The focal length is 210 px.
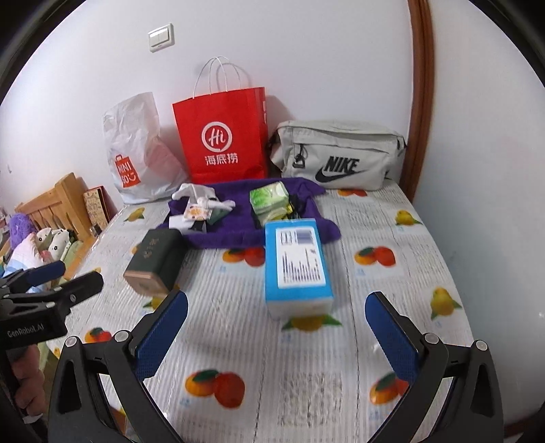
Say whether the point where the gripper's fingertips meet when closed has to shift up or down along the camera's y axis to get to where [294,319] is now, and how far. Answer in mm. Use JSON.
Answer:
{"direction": "down", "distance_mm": 91}

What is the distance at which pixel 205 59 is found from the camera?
0.438m

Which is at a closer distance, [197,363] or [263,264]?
[197,363]

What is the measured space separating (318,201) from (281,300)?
12.62 inches

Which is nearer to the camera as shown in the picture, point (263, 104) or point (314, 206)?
point (314, 206)

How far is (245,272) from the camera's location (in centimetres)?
36.2

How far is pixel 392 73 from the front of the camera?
437mm

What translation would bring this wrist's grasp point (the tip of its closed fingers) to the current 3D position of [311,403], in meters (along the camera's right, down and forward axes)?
(0.041, 0.174, 0.061)

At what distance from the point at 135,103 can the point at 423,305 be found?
30.01 inches

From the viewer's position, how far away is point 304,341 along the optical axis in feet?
0.853

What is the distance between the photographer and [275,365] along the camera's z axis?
23.7cm

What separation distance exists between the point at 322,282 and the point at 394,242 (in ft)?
0.737

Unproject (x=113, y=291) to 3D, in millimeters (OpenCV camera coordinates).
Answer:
(-337, 123, 323)

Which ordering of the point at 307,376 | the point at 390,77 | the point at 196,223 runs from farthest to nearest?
the point at 390,77, the point at 196,223, the point at 307,376

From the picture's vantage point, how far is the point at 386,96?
1.615ft

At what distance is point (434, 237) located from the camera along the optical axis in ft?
1.765

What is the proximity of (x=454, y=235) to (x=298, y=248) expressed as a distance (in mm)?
487

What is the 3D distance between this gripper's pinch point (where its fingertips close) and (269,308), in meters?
0.152

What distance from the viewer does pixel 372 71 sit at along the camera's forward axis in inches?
17.55

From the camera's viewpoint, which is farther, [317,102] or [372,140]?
[317,102]

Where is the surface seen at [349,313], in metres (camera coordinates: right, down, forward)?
(0.109, 0.123, 0.287)

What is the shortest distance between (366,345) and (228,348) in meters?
0.193

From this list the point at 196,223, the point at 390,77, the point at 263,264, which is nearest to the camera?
the point at 263,264

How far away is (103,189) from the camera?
71.7cm

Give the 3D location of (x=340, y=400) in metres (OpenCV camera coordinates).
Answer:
(0.078, 0.210, 0.189)

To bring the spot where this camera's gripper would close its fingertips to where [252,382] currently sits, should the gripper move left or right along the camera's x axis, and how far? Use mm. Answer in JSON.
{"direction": "left", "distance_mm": 33}

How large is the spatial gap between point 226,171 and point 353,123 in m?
0.395
